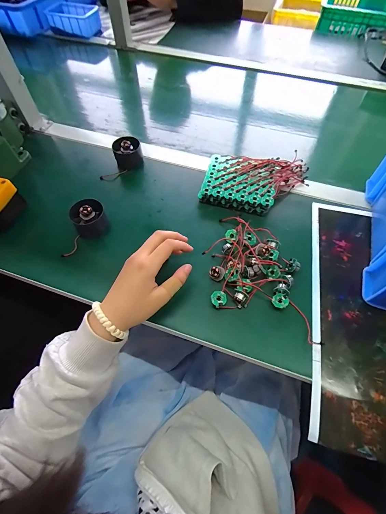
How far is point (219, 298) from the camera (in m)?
0.34
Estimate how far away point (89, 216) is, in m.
0.39
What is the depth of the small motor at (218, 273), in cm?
36.9
